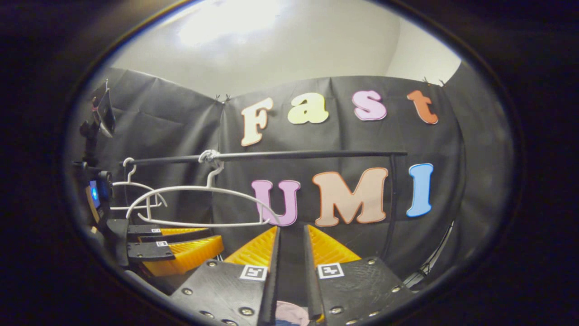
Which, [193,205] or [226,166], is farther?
[226,166]

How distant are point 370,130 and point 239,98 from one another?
3.292 ft

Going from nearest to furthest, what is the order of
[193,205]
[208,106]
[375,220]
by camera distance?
1. [375,220]
2. [193,205]
3. [208,106]

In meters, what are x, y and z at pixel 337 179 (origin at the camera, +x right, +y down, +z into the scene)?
(0.213, 0.065, 0.622)

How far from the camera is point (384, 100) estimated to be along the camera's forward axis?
23.78 inches

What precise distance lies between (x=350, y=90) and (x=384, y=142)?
412mm

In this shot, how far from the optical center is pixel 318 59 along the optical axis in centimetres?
79.1

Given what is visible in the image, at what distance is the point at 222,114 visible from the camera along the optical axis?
3.367ft

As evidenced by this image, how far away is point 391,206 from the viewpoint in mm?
311

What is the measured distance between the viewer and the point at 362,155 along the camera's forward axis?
1.025ft

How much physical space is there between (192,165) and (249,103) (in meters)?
0.647

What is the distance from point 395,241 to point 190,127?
4.686ft

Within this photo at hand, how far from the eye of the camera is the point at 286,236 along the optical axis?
2.313ft

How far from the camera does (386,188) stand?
1.811 feet

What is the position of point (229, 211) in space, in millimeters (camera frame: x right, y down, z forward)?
(-406, 336, 856)

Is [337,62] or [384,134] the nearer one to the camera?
[384,134]

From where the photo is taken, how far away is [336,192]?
62.5 centimetres

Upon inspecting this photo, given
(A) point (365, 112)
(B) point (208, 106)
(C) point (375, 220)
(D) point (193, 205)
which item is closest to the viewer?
(C) point (375, 220)

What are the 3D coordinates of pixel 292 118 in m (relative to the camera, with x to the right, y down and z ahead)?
(0.011, -0.315, 0.782)

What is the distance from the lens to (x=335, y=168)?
657mm

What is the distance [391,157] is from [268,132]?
0.675 meters

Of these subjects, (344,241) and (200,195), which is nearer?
(344,241)

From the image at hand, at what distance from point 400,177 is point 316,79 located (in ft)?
2.743
